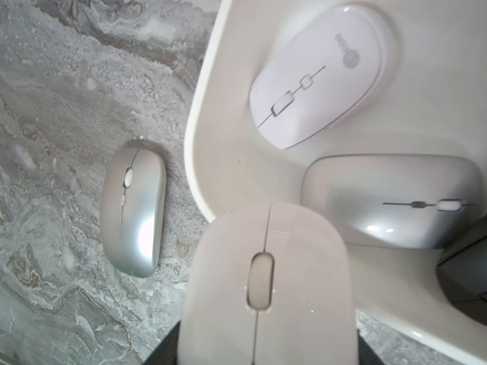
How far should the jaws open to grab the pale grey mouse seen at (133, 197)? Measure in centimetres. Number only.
5.7

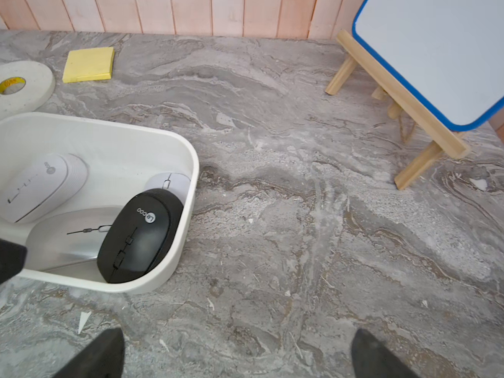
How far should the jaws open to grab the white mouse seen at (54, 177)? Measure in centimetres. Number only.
6.2

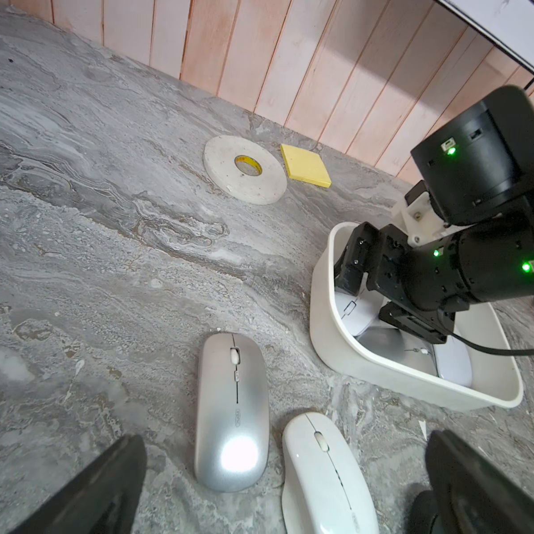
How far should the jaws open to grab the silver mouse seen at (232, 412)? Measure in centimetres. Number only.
5.2

